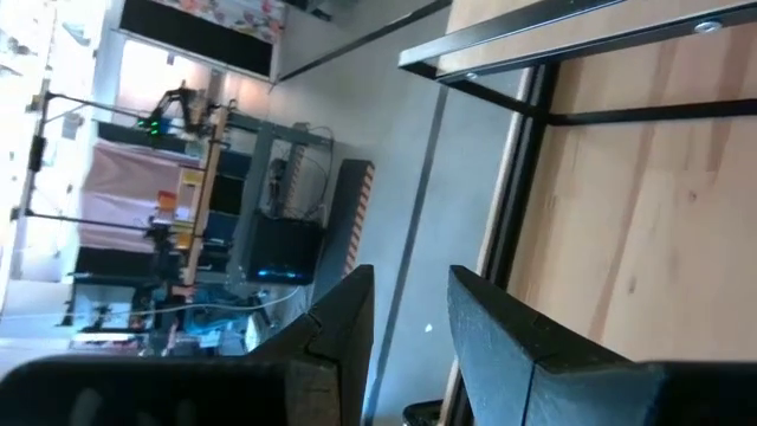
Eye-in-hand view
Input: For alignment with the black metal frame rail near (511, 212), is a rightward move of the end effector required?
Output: Yep.
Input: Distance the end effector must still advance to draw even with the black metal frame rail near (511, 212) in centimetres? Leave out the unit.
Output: 25.0
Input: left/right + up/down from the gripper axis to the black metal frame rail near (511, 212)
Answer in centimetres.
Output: 11.4 to the right, then 6.6 down
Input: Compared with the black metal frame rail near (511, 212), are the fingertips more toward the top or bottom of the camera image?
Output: Bottom.
